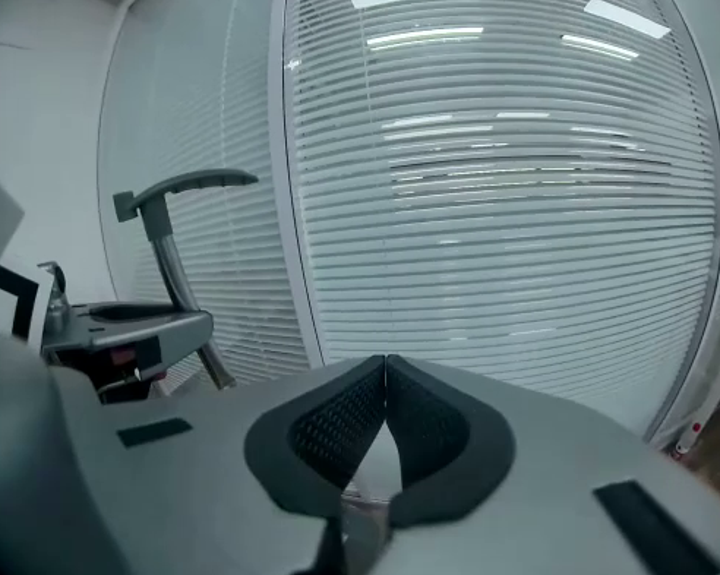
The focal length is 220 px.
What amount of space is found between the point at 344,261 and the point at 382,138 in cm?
19.9

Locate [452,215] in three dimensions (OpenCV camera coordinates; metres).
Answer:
(0.132, -0.101, 0.285)

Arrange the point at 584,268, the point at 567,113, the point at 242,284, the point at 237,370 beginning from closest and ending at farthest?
the point at 567,113 < the point at 584,268 < the point at 242,284 < the point at 237,370

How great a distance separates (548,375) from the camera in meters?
0.324

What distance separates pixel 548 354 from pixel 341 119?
20.85 inches

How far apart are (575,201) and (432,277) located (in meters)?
0.253

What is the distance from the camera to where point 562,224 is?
0.775ft

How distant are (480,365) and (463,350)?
0.155 ft

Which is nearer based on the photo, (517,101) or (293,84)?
(517,101)

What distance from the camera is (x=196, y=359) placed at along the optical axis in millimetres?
581

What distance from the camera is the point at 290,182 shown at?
33.5cm

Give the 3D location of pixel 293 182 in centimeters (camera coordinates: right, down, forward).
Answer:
(-11.3, -16.9, 33.4)

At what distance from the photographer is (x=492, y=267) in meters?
0.293

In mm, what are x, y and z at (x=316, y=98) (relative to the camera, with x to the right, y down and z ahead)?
(-78, -293, 275)

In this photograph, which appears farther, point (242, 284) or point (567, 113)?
point (242, 284)

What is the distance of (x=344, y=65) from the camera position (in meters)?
0.242

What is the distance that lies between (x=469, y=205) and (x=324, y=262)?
9.64 inches

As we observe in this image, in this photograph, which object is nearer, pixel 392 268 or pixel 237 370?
pixel 392 268

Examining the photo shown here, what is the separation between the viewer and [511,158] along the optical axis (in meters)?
0.230

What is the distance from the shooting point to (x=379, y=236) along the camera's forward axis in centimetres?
32.7

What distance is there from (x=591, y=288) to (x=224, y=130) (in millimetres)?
721

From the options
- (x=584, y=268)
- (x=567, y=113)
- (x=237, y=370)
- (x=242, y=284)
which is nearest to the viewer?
(x=567, y=113)

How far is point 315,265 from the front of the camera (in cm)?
37.5
